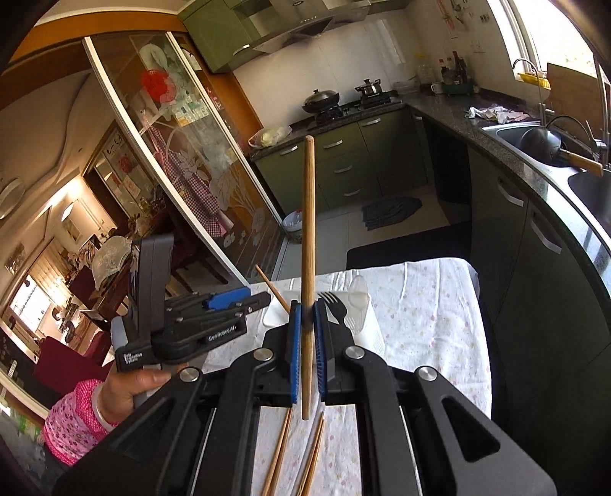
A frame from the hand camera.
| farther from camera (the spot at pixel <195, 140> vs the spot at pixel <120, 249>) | the spot at pixel <120, 249> |
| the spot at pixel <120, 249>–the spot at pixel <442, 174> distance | 2.49m |
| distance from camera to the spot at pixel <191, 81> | 1.23m |
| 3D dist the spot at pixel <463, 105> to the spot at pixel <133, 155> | 3.73m |
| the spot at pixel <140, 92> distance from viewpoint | 0.84m |
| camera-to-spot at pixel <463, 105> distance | 0.86m |
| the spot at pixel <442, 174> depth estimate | 1.17m |
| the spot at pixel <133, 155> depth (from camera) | 2.51m |
